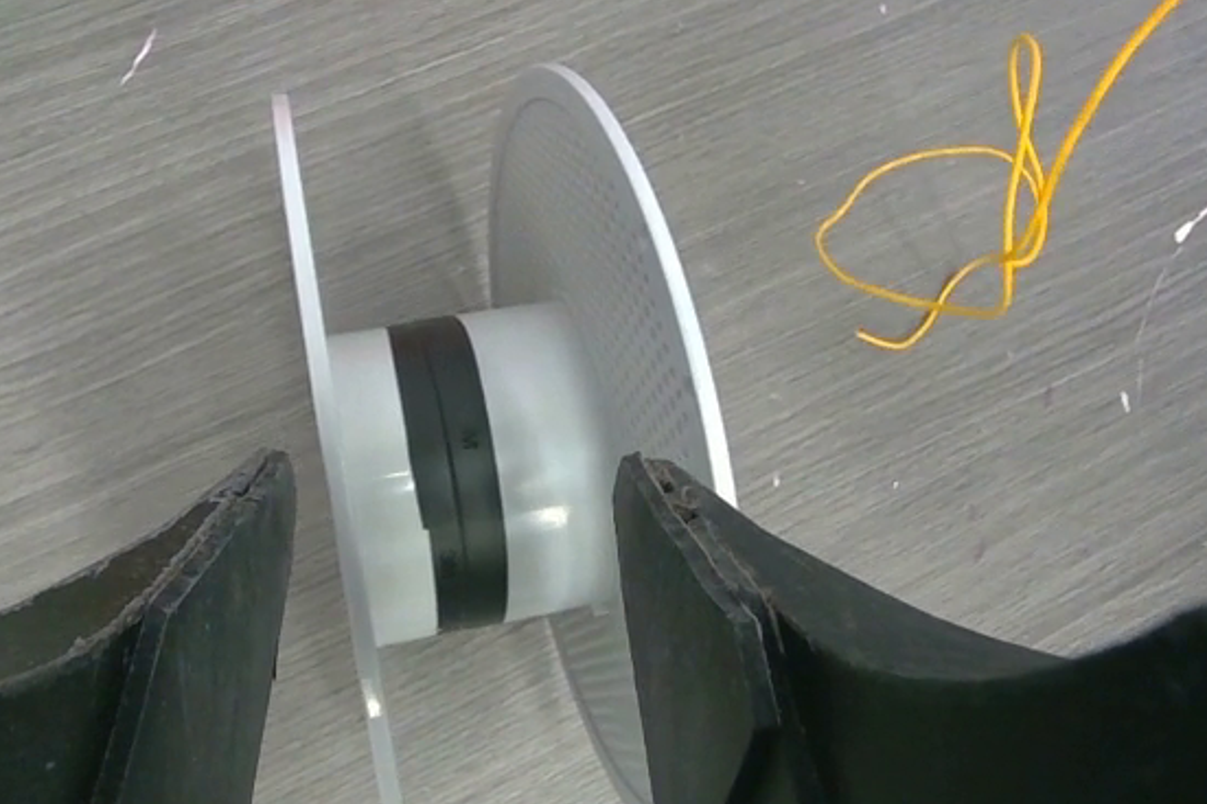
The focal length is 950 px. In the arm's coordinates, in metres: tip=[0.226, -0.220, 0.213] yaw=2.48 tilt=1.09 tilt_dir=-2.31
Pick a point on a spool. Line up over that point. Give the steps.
Spool: pixel (483, 408)
Where the gripper would land: (434, 497)
Offset right in the picture: about 0.010 m
Offset up in the picture: about 0.019 m
Picture right, in the arm's axes = (cos(yaw), sin(yaw)) = (cos(2.48), sin(2.48)) = (-0.789, 0.614)
Picture up, in the arm's axes = (-sin(yaw), cos(yaw)) = (-0.614, -0.789)
Move = offset right * picture right + offset up * picture up = 0.010 * (-0.789, 0.614) + 0.019 * (-0.614, -0.789) = (-0.020, -0.009) m
New position = tip + move = (0.226, -0.220) + (-0.020, -0.009) = (0.206, -0.229) m
Length of the move = sqrt((-0.020)^2 + (-0.009)^2) = 0.022 m
Lined up before the move (within 0.02 m)? 0.022 >= 0.02, so no
